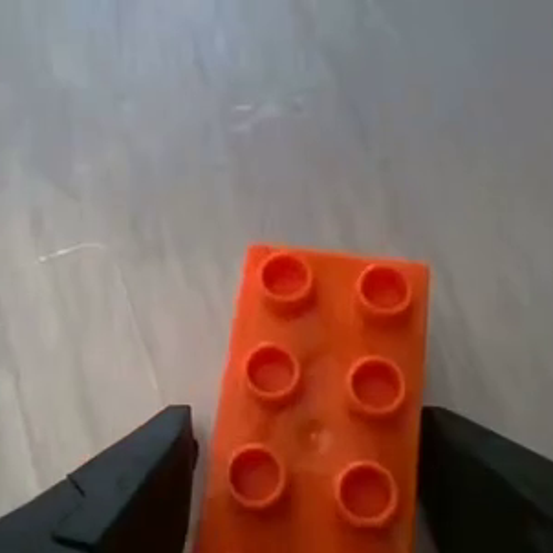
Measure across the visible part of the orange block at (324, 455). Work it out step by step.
True size ≈ 2.8 cm
Opposite edges: (212, 445), (416, 465)
Size in the image = sqrt((416 - 212)^2 + (465 - 445)^2) = 205 px
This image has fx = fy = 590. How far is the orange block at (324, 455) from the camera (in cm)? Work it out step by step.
Depth = focal length * true size / size in the image = 590 * 2.8 / 205 = 8.1 cm
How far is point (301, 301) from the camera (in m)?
0.088
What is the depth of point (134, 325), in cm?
10.1
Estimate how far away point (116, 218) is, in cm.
10.8
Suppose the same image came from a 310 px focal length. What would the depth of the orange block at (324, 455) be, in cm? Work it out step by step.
Depth = focal length * true size / size in the image = 310 * 2.8 / 205 = 4.2 cm
